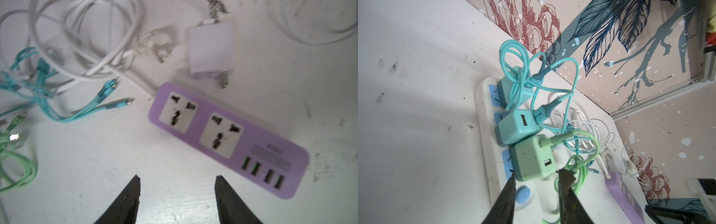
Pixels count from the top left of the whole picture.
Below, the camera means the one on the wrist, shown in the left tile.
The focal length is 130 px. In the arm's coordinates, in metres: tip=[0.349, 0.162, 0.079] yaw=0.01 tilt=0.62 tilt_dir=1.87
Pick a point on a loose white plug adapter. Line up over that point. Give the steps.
Loose white plug adapter: at (210, 50)
Going straight down, the gripper lands at: (187, 158)
Error right in the image ≈ 0.031 m
Error up in the image ≈ 0.119 m
Image right, in the arm's axes = (cos(yaw), sin(yaw)) = (cos(0.01), sin(0.01)) = (1.000, 0.010)
Image up, in the arm's axes = (-sin(yaw), cos(yaw)) = (-0.010, 1.000)
Move = error right * image right + error up * image up = 0.031 * (1.000, 0.010) + 0.119 * (-0.010, 1.000) = (0.030, 0.119) m
Target = tip + move = (0.349, 0.162) + (0.030, 0.119) = (0.379, 0.281) m
Distance to move = sqrt(0.030^2 + 0.119^2) = 0.123 m
Lined up already (within 0.02 m)? 0.123 >= 0.02, so no
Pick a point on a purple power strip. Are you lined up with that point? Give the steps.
Purple power strip: at (228, 139)
Going straight down, the gripper lands at: (187, 158)
Error right in the image ≈ 0.045 m
Error up in the image ≈ 0.026 m
Image right, in the arm's axes = (cos(yaw), sin(yaw)) = (cos(0.01), sin(0.01)) = (1.000, 0.010)
Image up, in the arm's axes = (-sin(yaw), cos(yaw)) = (-0.010, 1.000)
Move = error right * image right + error up * image up = 0.045 * (1.000, 0.010) + 0.026 * (-0.010, 1.000) = (0.045, 0.026) m
Target = tip + move = (0.349, 0.162) + (0.045, 0.026) = (0.394, 0.188) m
Distance to move = sqrt(0.045^2 + 0.026^2) = 0.052 m
Lined up (within 0.02 m)? 0.052 >= 0.02, so no
